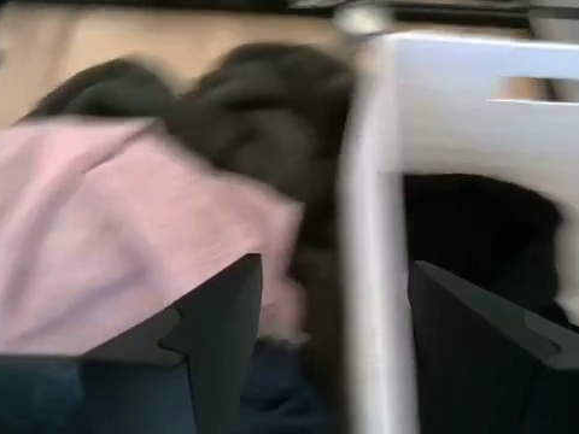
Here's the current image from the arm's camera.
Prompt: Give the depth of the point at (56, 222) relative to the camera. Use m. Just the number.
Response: 0.236

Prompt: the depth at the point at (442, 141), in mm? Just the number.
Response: 347

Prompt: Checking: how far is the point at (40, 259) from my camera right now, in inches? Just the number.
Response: 9.0

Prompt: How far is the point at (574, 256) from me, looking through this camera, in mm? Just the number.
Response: 420

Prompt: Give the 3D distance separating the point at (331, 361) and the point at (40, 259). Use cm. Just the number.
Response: 21.3

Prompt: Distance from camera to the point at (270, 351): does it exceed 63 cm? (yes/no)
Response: no

